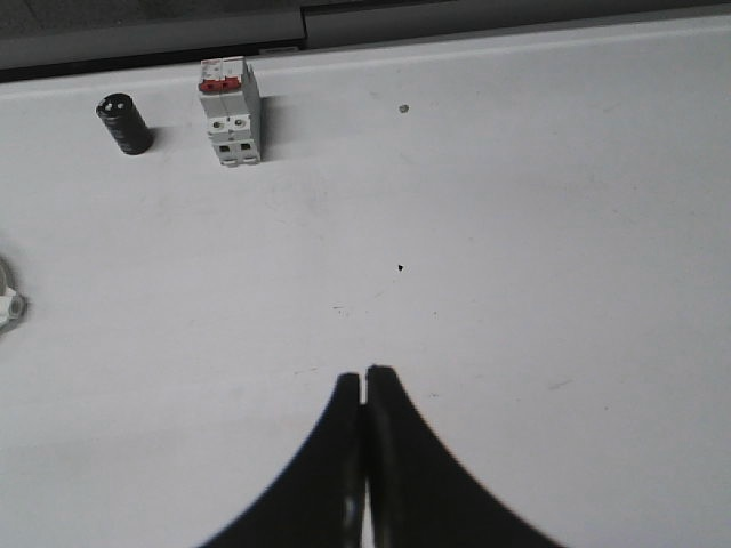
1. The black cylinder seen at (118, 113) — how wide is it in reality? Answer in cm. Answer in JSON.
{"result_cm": 2.8}
